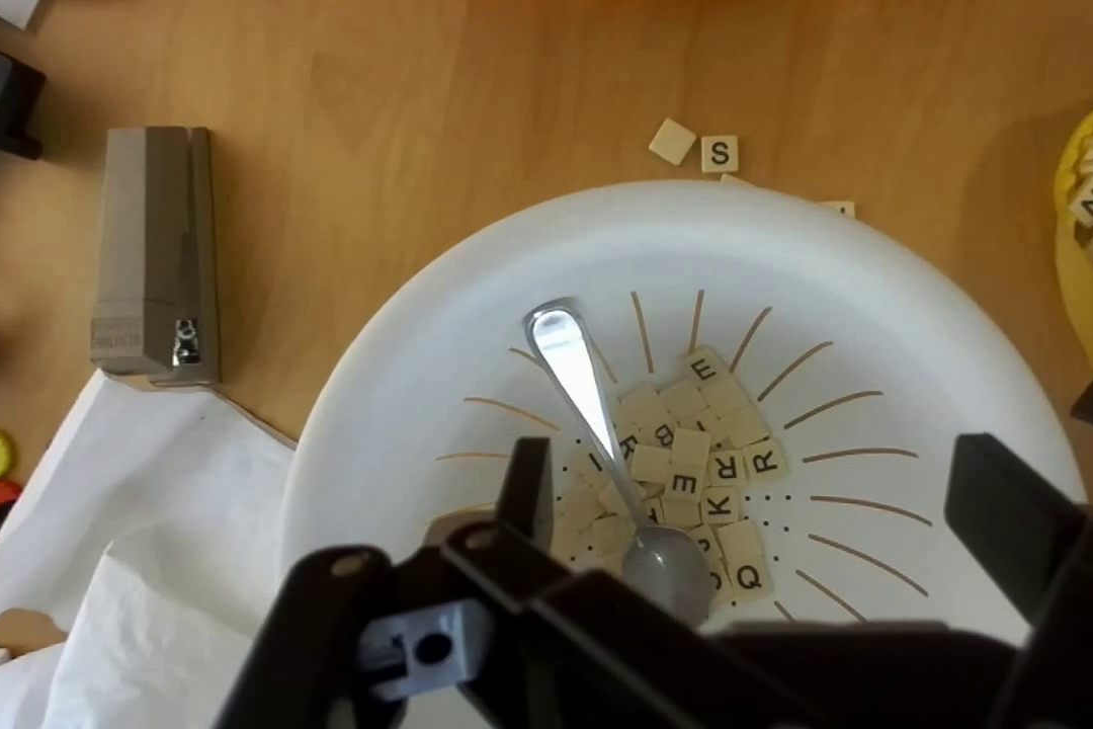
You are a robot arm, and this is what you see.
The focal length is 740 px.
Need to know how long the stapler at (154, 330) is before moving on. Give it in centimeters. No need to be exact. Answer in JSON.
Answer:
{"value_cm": 13}
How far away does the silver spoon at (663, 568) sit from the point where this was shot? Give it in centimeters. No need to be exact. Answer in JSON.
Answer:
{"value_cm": 36}
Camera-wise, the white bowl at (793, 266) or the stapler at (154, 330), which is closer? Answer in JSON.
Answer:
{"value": "white bowl"}
